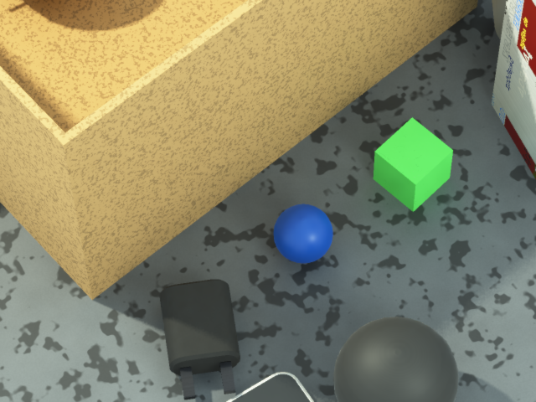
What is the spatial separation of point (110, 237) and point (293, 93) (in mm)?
134

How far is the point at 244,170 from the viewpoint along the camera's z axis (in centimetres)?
124.1

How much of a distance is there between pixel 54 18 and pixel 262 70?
19.3 cm

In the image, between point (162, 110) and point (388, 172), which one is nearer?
point (162, 110)

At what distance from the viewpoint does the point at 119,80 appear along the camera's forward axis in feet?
4.22

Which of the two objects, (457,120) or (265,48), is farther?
(457,120)

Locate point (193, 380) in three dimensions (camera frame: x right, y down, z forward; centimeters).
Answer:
(-4.1, 9.8, 117.9)

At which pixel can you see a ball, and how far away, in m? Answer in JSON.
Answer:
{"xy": [303, 234], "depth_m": 1.202}

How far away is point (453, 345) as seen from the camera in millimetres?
1202

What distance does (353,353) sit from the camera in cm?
113.7

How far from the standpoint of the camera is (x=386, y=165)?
4.030 ft

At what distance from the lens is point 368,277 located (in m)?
1.22

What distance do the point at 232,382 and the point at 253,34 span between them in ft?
0.63

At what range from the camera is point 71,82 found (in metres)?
1.29

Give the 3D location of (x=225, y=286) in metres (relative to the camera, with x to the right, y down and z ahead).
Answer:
(-0.023, 0.047, 1.200)

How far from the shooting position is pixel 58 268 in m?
1.23

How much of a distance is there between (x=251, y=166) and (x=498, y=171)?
0.14 meters

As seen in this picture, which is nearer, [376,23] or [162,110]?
[162,110]
